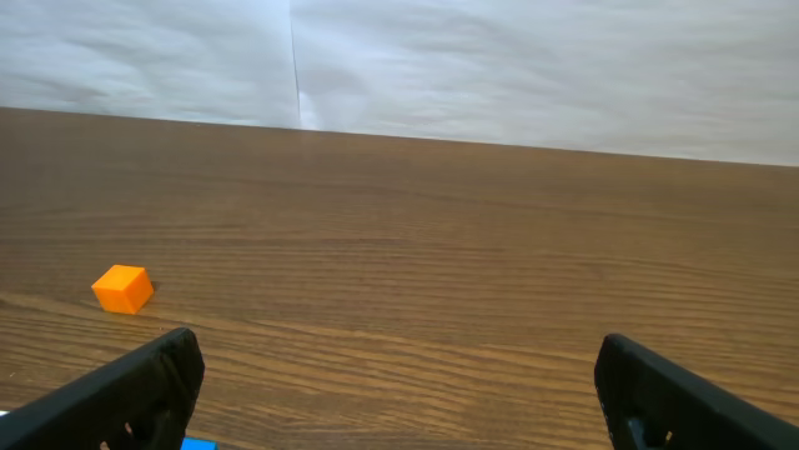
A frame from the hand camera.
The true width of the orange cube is 4.2 cm.
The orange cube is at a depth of 31.1 cm.
